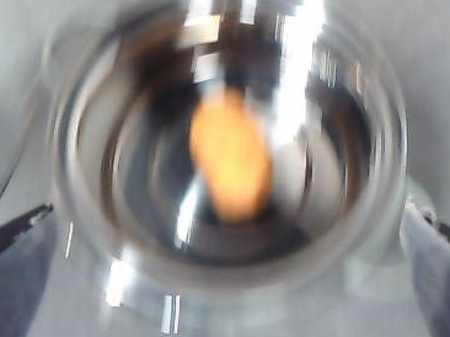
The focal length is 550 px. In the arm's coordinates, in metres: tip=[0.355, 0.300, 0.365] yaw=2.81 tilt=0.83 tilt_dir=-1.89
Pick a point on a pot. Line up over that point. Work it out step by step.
Pot: at (378, 127)
Going straight down, the gripper lands at: (237, 334)
Gap right in the image ≈ 0.091 m
Gap up in the image ≈ 0.119 m
Image right, in the arm's axes = (cos(yaw), sin(yaw)) = (cos(2.81), sin(2.81)) = (-0.946, 0.326)
Image up, in the arm's axes = (-sin(yaw), cos(yaw)) = (-0.326, -0.946)
Move = gap right * image right + gap up * image up = 0.091 * (-0.946, 0.326) + 0.119 * (-0.326, -0.946) = (-0.125, -0.083) m
Target = tip + move = (0.355, 0.300) + (-0.125, -0.083) = (0.230, 0.217) m
Length of the move = sqrt((-0.125)^2 + (-0.083)^2) = 0.150 m
Lined up before the move (within 0.02 m)? 0.150 >= 0.02, so no
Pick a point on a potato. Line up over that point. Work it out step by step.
Potato: at (230, 154)
Going straight down, the gripper lands at: (237, 334)
Gap right in the image ≈ -0.008 m
Gap up in the image ≈ 0.124 m
Image right, in the arm's axes = (cos(yaw), sin(yaw)) = (cos(2.81), sin(2.81)) = (-0.946, 0.326)
Image up, in the arm's axes = (-sin(yaw), cos(yaw)) = (-0.326, -0.946)
Move = gap right * image right + gap up * image up = -0.008 * (-0.946, 0.326) + 0.124 * (-0.326, -0.946) = (-0.033, -0.120) m
Target = tip + move = (0.355, 0.300) + (-0.033, -0.120) = (0.322, 0.180) m
Length of the move = sqrt((-0.033)^2 + (-0.120)^2) = 0.124 m
Lined up before the move (within 0.02 m)? 0.124 >= 0.02, so no
